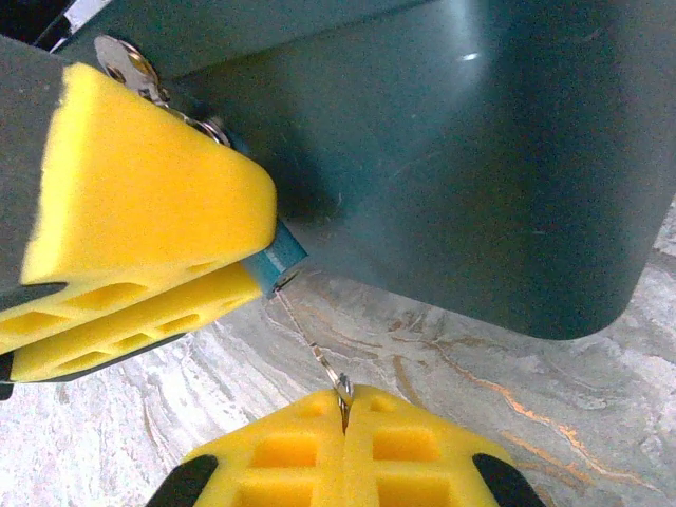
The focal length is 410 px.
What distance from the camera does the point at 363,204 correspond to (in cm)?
7.7

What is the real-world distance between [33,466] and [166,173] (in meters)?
0.25

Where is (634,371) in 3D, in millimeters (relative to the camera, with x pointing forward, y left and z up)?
(102, -74, -29)

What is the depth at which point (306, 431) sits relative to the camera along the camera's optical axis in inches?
2.82

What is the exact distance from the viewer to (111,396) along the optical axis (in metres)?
0.22

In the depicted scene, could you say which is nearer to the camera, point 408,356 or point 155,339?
point 155,339

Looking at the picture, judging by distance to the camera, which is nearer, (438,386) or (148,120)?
(148,120)

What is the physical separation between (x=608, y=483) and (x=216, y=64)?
0.12 meters

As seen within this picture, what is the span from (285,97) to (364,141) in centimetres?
1.6

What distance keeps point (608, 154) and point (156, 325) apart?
0.09 meters

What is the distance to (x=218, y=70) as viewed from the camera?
0.07m

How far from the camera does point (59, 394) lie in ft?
0.81

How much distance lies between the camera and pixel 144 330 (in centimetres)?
9.0

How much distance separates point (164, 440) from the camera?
7.16 inches

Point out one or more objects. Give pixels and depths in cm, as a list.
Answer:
- padlock (279,264): 8.2 cm
- box (454,158): 5.7 cm
- thin key (128,66): 8.3 cm

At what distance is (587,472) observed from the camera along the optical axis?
9.8 centimetres

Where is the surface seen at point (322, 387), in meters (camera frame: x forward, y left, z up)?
(0.149, 0.006, -0.048)

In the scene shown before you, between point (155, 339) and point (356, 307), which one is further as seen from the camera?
point (356, 307)
